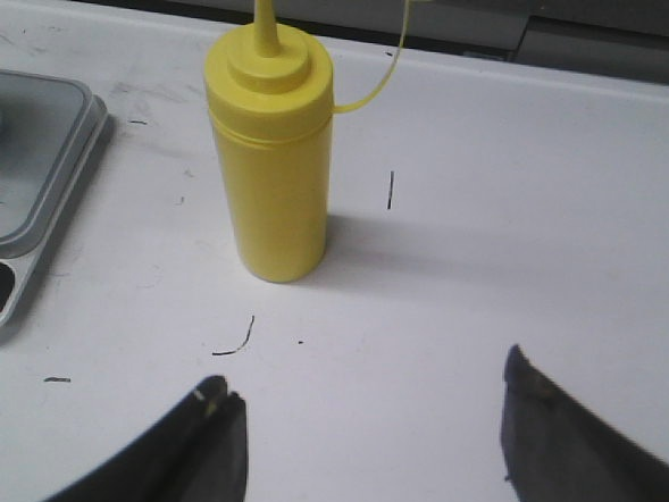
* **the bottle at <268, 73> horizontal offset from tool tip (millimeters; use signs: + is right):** -45
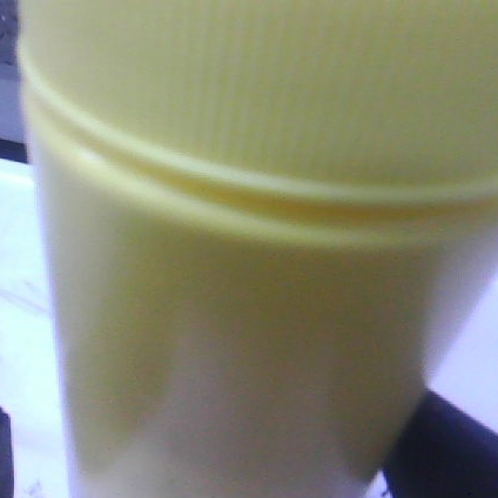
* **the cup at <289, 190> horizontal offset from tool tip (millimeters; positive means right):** 11
